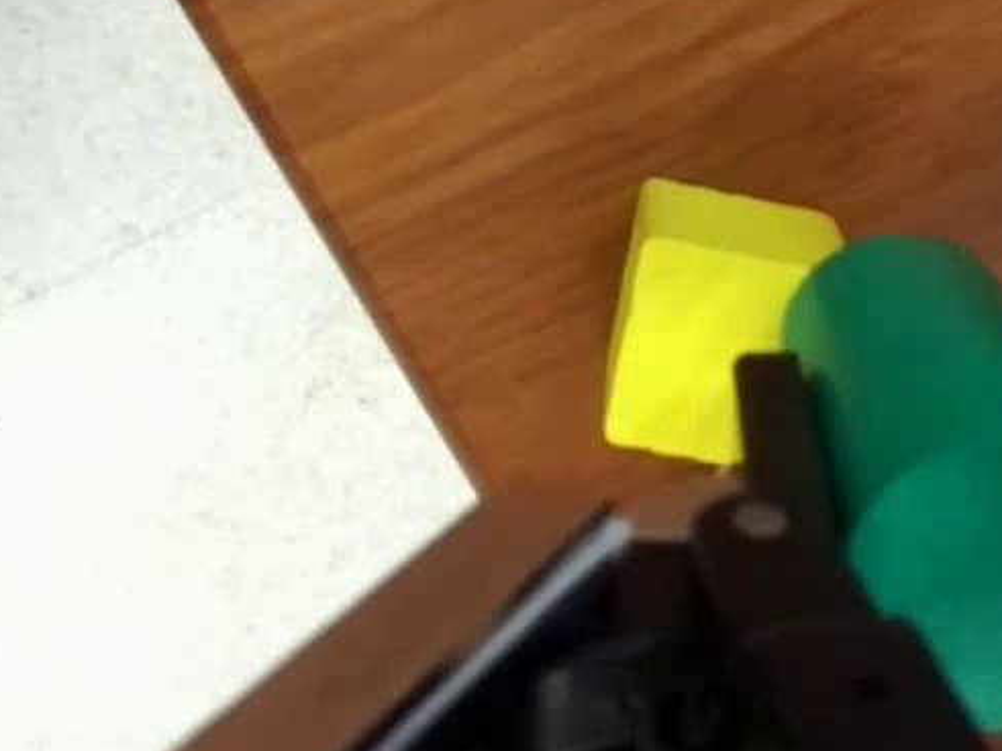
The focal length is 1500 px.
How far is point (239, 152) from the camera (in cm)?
95.2
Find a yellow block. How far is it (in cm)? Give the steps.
Pixel: (727, 249)
Edge pixels: (692, 459), (745, 199)
Span in pixels = √((745 − 692)² + (459 − 199)²) = 265 px
True span ≈ 3.5 cm
Depth = focal length × true span / span in pixels = 1500 × 3.5 / 265 = 19.8 cm
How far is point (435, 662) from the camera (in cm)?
10.5
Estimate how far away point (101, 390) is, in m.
0.997
